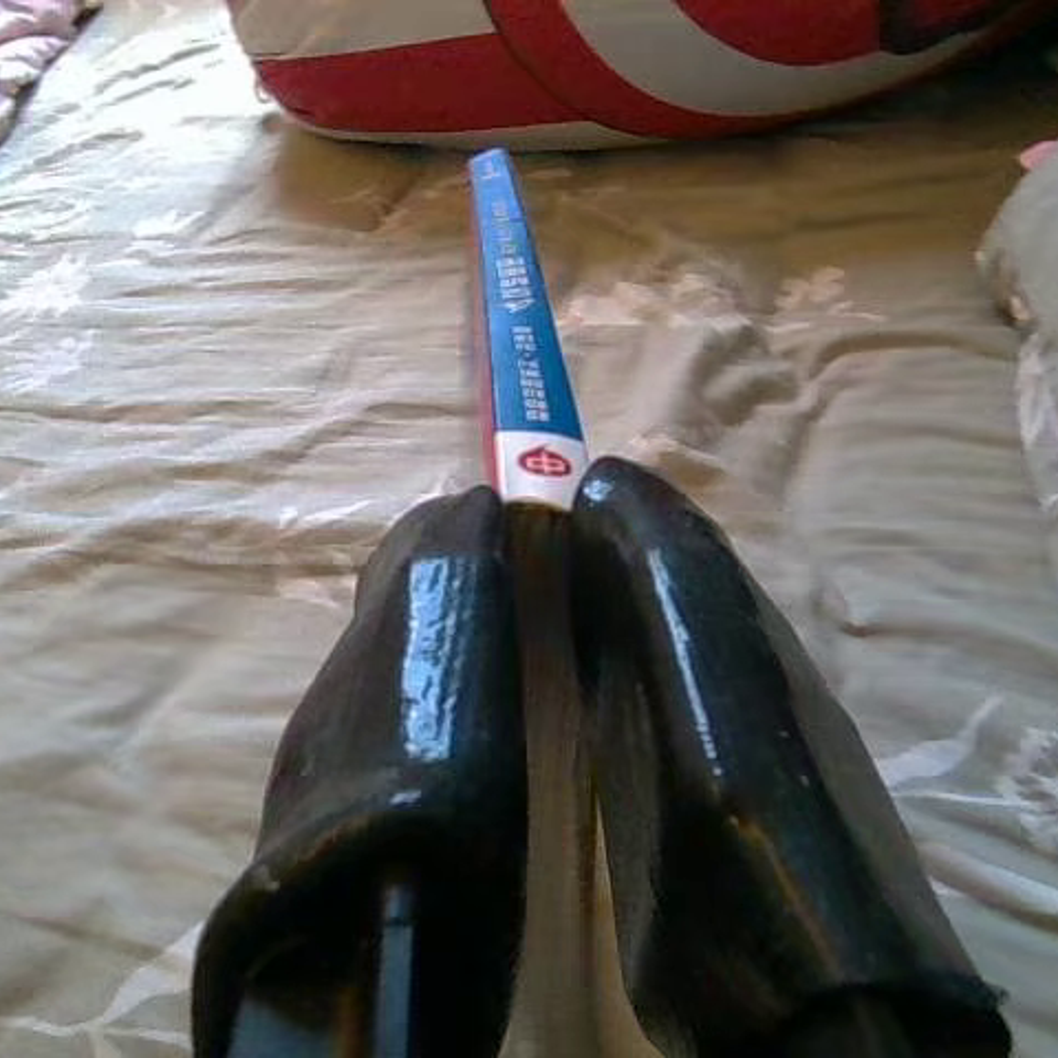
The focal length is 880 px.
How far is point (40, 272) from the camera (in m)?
0.678
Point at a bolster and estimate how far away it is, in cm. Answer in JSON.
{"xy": [594, 54], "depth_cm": 58.9}
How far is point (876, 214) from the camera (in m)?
0.571
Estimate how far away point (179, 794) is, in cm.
35.3
